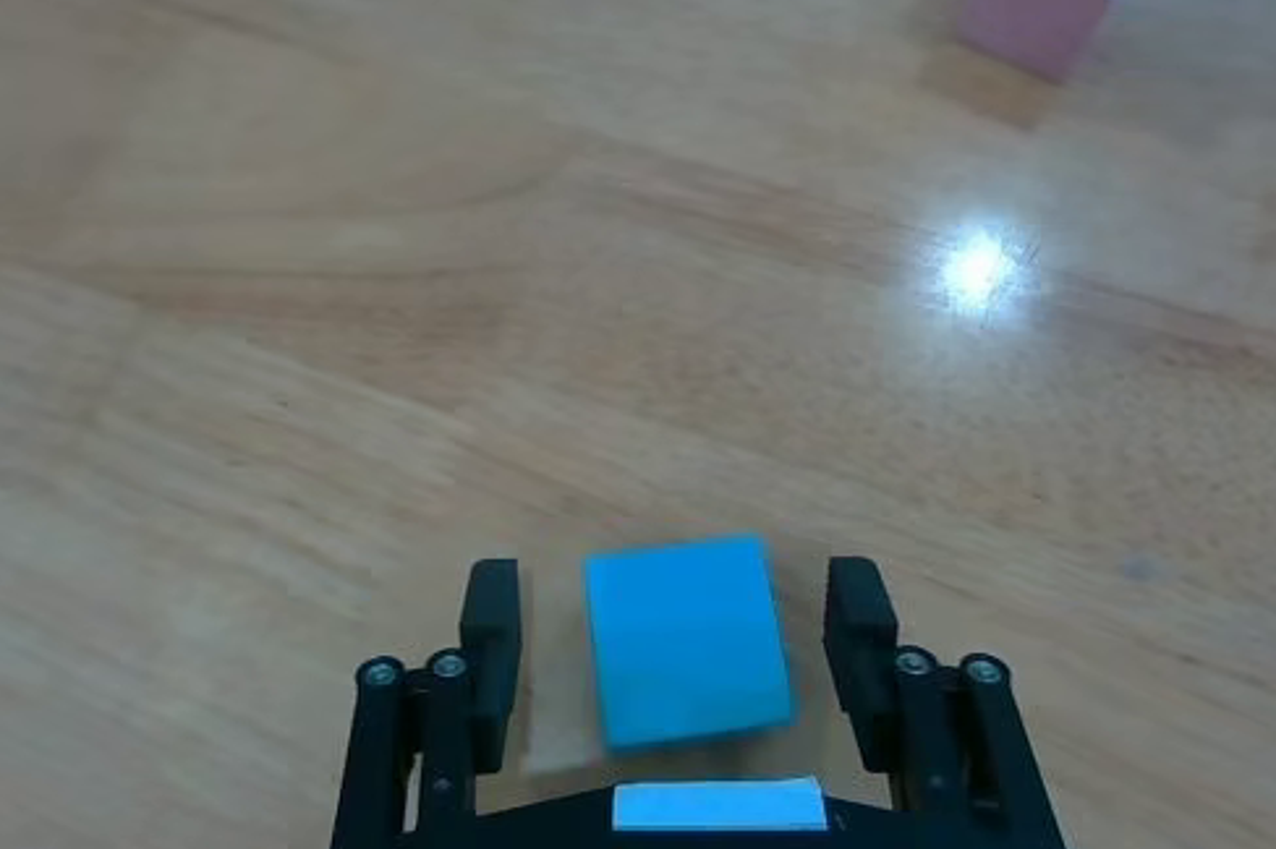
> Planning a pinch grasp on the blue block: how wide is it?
About 2.9 centimetres
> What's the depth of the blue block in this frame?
About 16.3 centimetres
